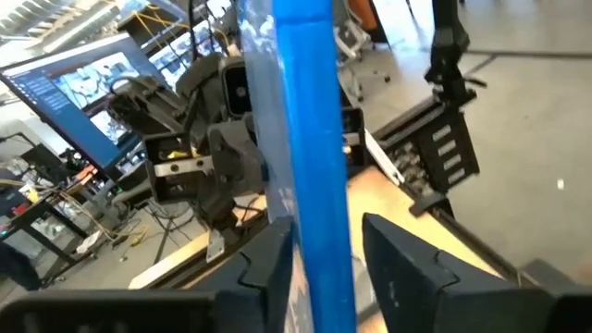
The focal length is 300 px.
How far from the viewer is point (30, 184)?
134.79 inches

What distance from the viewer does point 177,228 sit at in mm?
3108

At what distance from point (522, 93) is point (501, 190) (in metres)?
0.895

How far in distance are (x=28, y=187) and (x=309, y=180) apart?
455.7cm

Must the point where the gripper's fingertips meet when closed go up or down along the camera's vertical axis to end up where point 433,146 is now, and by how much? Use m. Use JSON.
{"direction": "up", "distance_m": 0.073}

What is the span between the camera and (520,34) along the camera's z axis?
2.541 meters

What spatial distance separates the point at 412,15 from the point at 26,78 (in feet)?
14.957

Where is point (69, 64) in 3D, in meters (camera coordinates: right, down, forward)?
(-0.800, -0.371, 1.036)

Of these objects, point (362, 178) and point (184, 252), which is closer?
point (362, 178)

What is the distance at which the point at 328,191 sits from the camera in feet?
0.291

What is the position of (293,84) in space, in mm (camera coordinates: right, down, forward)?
(-1, -24, 83)

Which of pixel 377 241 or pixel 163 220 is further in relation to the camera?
pixel 163 220

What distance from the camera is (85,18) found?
3.270 m

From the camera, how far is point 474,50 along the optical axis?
2.778 m

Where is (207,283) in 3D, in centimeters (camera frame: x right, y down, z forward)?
(-1.8, 2.2, 5.9)

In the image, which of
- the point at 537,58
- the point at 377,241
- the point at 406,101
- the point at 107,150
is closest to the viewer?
the point at 377,241

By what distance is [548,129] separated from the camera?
156.1 centimetres

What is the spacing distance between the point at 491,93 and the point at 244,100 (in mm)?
2345

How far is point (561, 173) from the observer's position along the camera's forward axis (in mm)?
1333

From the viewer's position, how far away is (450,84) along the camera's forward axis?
64.9 cm

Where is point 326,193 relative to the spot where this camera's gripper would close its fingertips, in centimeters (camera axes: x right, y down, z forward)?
(-0.2, -1.2, -2.1)

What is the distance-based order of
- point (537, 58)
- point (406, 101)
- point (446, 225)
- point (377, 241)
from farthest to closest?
point (406, 101) > point (537, 58) > point (446, 225) > point (377, 241)

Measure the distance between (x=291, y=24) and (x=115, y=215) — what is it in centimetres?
475.9

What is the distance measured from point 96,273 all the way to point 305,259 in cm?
403.7

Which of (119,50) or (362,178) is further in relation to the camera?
(119,50)

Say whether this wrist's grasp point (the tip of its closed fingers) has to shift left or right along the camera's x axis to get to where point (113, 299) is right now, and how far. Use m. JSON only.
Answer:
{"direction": "left", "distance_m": 0.032}

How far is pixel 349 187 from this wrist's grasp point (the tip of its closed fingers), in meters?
0.562
